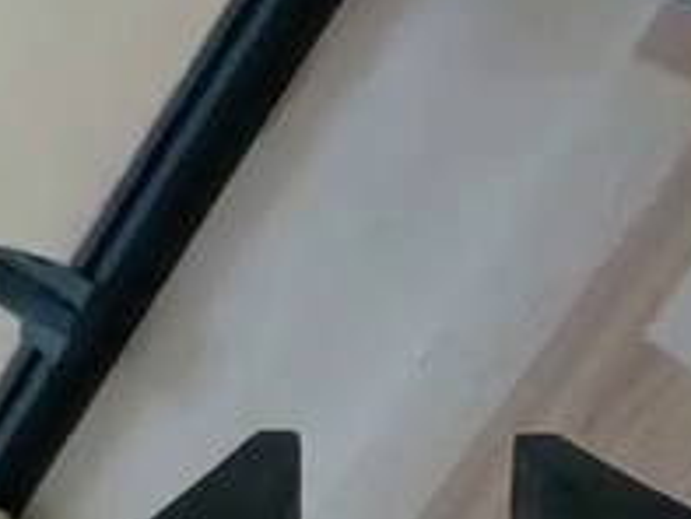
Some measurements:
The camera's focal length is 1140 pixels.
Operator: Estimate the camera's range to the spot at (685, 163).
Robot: The depth is 25.3 centimeters.
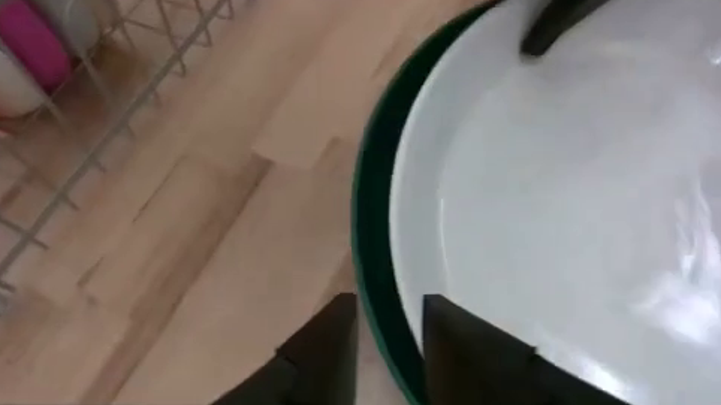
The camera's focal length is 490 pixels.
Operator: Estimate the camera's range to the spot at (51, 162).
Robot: The depth is 31.6 centimeters.
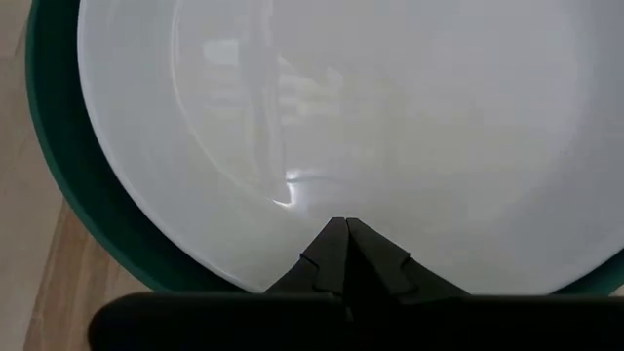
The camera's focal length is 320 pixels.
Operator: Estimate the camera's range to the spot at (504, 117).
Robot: The depth is 13.2 centimeters.
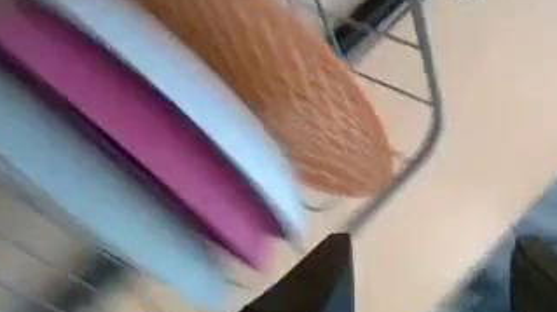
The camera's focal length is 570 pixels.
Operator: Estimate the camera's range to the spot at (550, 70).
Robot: The depth is 85.3 centimeters.
